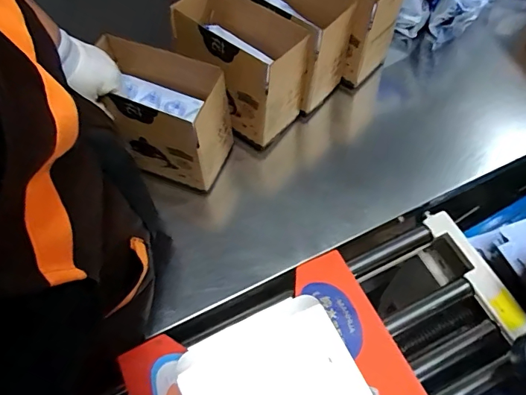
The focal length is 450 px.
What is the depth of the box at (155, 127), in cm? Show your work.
Edges: (103, 34), (208, 191)
Physical size ≈ 27.4 cm
Size in the image = √((208 - 103)² + (191 - 34)²) = 189 px
Depth = focal length · physical size / size in the image = 450 · 27.4 / 189 = 65.2 cm
